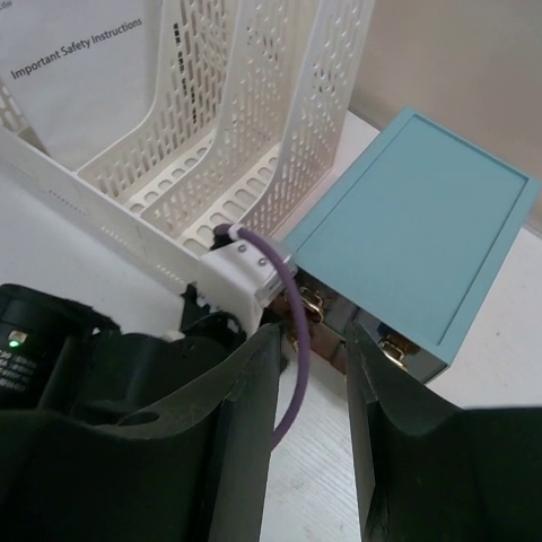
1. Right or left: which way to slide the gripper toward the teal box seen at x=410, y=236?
right
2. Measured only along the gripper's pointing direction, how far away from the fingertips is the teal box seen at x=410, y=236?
191 mm
